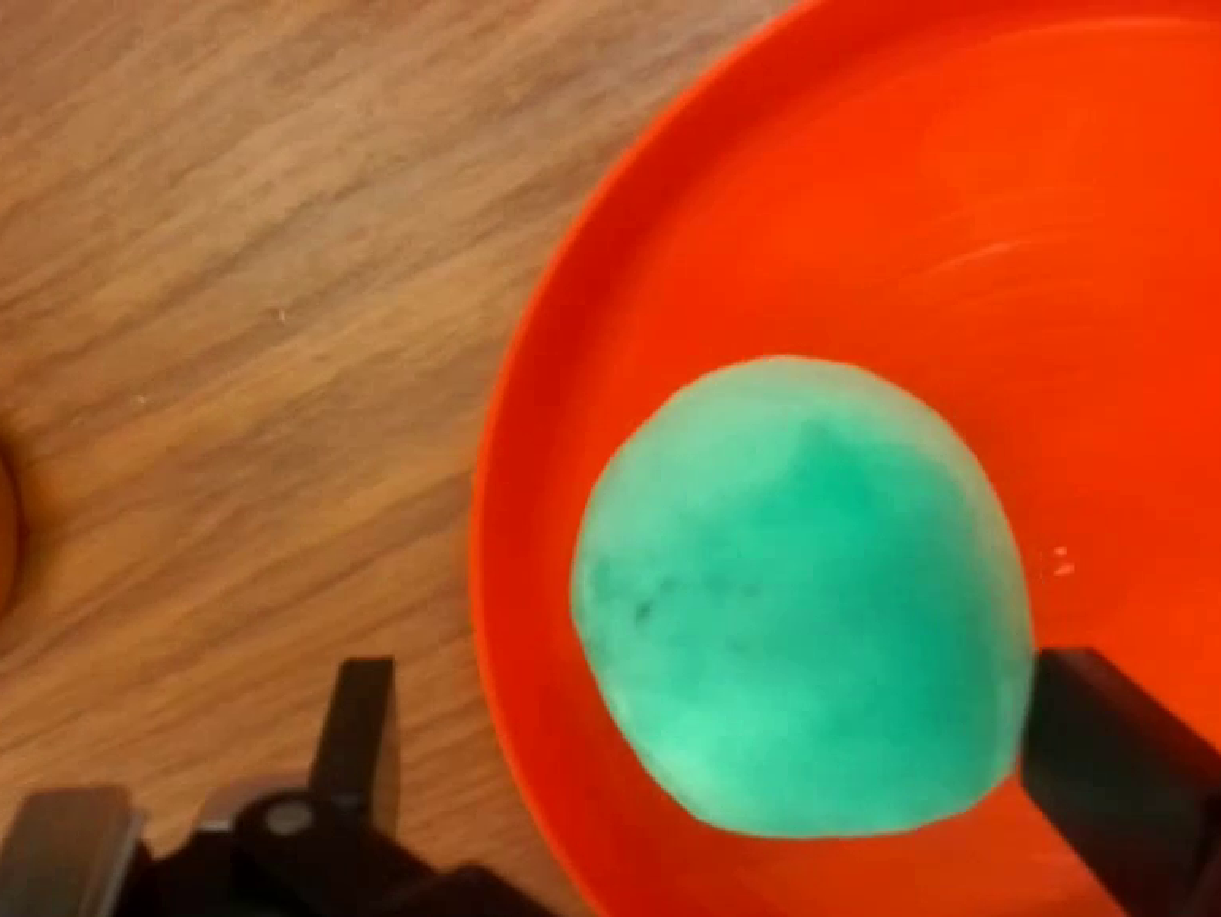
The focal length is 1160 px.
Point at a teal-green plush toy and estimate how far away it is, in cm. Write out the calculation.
Location: (812, 635)
Opposite edges: (718, 372), (883, 834)
Size in pixels = sqrt((883 - 718)^2 + (834 - 372)^2) = 491 px
Actual size: about 6.8 cm
Depth = focal length * actual size / size in pixels = 1160 * 6.8 / 491 = 16.1 cm
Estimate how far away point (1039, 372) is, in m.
0.192
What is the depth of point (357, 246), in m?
0.216
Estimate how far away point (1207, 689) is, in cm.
19.4
